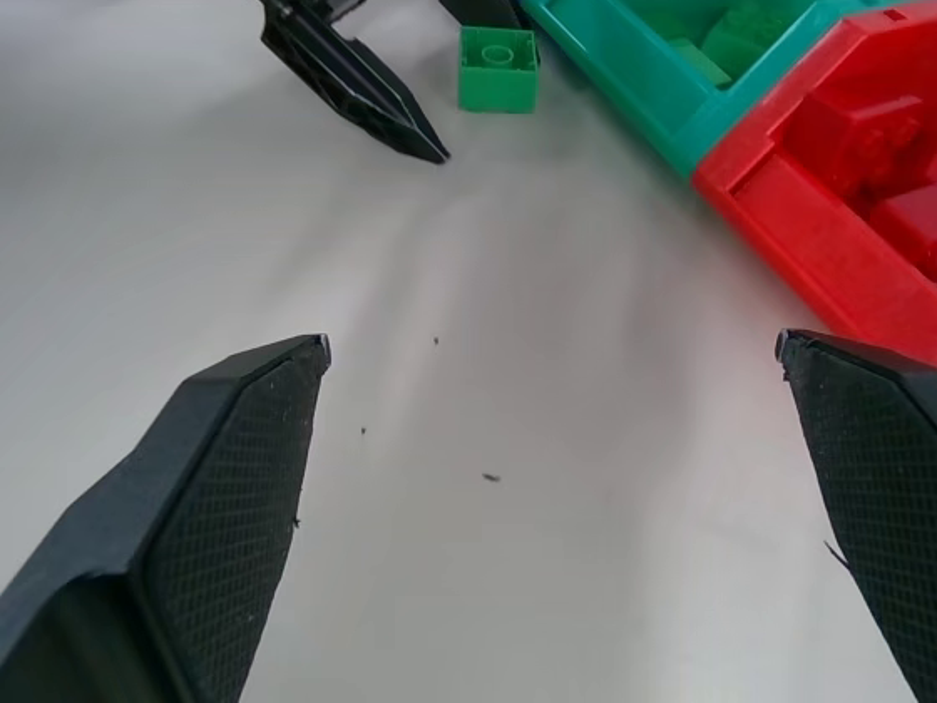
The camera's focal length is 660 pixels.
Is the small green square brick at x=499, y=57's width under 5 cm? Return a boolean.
true
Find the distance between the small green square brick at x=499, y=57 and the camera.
0.260 m from the camera.
